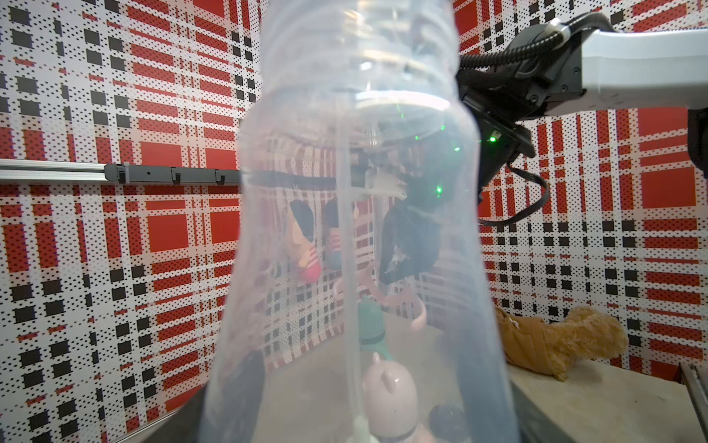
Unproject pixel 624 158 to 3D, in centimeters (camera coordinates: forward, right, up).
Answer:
(53.6, 57.6, 12.3)

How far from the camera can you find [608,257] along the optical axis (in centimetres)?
56.4

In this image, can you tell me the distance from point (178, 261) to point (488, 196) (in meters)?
0.82

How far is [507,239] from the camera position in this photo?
0.71 meters

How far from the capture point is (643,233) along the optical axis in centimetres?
52.5

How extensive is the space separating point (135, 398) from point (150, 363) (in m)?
0.06

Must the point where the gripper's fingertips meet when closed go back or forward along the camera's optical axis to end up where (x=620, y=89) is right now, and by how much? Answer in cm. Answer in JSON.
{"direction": "forward", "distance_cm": 12.7}

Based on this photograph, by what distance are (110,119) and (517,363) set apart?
0.93 m

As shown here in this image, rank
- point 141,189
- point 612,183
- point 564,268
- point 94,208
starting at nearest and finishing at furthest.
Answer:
point 94,208 → point 141,189 → point 612,183 → point 564,268

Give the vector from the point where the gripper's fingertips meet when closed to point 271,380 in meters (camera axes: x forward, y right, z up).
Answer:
(0.002, -0.034, -0.008)

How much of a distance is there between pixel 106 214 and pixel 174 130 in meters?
0.20

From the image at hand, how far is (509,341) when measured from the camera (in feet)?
1.70

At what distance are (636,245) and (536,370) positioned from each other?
0.34 metres

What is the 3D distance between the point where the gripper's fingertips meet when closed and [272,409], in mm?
32

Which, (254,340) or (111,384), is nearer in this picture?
(254,340)

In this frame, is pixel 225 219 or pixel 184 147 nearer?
pixel 184 147

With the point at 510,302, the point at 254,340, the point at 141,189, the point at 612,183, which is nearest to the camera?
the point at 254,340

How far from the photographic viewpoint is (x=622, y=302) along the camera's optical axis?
1.818 feet

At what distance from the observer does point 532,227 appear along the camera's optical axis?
0.66 m

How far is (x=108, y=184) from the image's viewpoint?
1.530 feet

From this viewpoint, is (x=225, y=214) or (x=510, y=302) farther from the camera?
(x=510, y=302)

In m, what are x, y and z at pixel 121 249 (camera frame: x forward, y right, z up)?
(0.484, -0.462, -0.055)

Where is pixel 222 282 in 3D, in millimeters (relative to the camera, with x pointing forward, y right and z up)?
(619, -338, -147)

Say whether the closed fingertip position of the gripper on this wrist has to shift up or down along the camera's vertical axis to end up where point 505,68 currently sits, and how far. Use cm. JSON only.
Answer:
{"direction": "up", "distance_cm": 17.4}

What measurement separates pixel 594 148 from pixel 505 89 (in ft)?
1.77

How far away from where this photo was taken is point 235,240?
0.64 metres

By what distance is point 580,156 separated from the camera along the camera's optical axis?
585 mm
